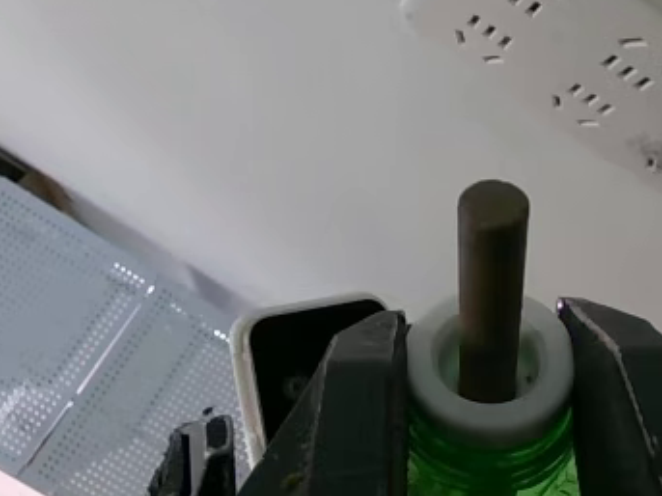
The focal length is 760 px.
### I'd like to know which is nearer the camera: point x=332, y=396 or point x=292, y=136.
Point x=332, y=396.

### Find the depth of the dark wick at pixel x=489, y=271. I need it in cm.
7.6 cm.

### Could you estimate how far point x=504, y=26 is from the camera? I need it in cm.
24.4 cm.

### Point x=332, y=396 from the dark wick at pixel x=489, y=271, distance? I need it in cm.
2.0 cm.

